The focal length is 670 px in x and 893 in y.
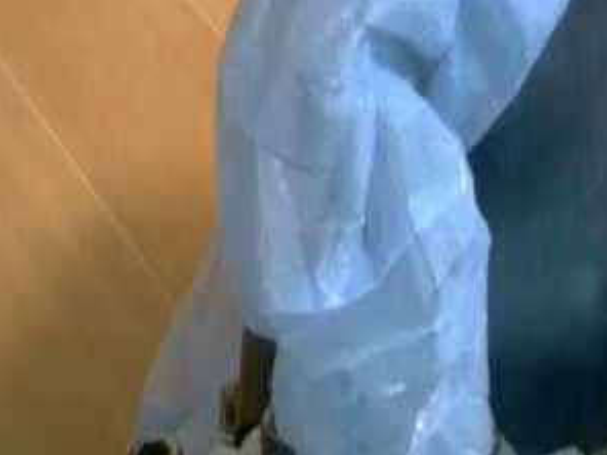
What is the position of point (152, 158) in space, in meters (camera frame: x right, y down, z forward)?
(-0.111, -0.038, 0.487)

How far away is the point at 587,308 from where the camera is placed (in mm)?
238

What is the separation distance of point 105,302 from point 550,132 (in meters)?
0.31

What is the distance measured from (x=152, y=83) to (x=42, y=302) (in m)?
0.15

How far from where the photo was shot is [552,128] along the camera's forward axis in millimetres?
221

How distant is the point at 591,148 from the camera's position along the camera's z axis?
221 mm

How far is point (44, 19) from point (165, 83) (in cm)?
10.1

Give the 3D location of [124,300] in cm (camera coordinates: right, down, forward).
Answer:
(-12.1, 3.7, 44.3)

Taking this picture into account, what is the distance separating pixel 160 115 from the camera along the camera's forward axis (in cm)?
50.1

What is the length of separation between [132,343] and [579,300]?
289mm

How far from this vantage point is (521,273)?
23.7 centimetres

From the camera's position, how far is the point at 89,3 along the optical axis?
1.723ft

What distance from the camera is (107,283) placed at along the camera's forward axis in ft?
1.46

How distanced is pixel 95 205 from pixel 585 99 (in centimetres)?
34.6

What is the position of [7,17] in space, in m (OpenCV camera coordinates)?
(-0.226, -0.120, 0.505)

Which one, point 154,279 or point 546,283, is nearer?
point 546,283

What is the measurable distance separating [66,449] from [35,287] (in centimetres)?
8.6

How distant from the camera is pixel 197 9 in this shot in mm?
543

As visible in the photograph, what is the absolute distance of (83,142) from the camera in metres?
0.48
